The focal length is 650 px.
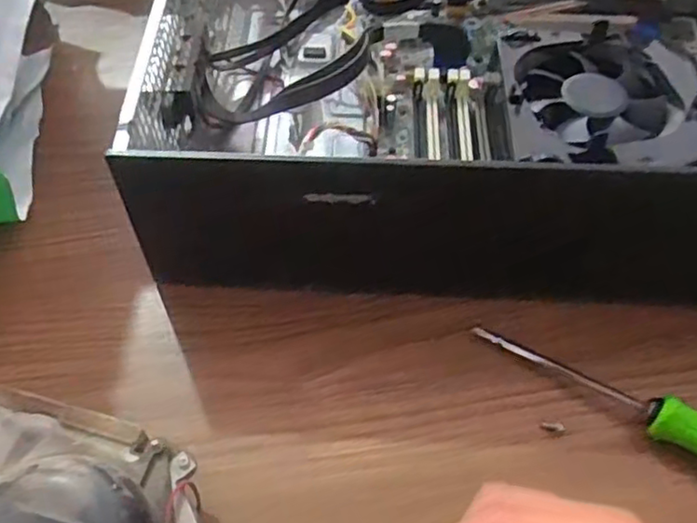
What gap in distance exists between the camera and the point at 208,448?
1.031ft

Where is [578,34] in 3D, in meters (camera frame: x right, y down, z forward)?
(0.131, -0.129, 0.395)

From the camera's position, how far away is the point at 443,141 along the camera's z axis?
0.430m

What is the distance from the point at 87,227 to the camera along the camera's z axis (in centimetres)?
39.3

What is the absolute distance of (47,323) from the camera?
1.184 feet

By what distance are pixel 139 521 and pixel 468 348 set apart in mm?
186

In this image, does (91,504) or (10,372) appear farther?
(10,372)

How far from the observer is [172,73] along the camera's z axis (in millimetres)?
387

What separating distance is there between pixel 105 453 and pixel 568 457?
0.715 feet

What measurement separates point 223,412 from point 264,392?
23mm

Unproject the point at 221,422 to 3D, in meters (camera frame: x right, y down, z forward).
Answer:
(-0.065, 0.083, 0.323)

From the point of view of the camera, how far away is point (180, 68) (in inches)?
15.46

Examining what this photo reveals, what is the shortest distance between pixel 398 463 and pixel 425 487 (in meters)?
0.017

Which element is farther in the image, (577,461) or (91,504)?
(577,461)

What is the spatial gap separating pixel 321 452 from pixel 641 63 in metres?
0.287

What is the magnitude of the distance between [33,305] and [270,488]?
177 mm

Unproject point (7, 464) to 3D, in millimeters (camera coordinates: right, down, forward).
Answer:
(-151, 91, 276)

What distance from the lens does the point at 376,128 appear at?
1.359ft

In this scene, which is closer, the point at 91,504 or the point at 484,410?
the point at 91,504

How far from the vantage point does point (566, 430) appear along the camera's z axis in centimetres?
32.3

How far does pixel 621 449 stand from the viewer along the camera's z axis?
320 millimetres
